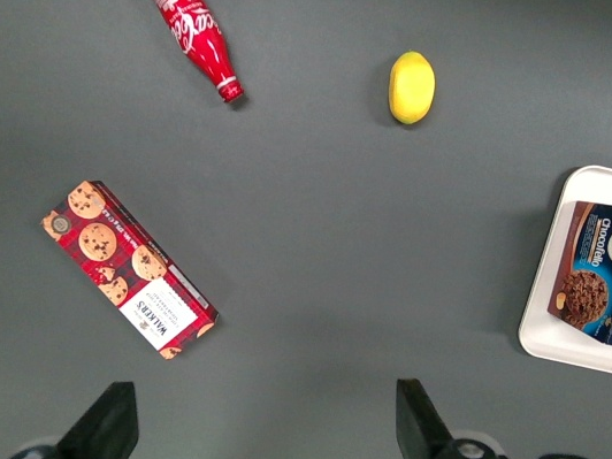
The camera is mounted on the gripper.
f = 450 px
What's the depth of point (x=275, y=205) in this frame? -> 0.561 metres
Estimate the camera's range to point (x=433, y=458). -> 0.105 metres
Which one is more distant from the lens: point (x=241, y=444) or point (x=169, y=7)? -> point (x=241, y=444)
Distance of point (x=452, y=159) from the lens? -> 0.552 metres
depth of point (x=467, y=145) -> 0.549 metres
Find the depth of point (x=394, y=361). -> 0.600 metres
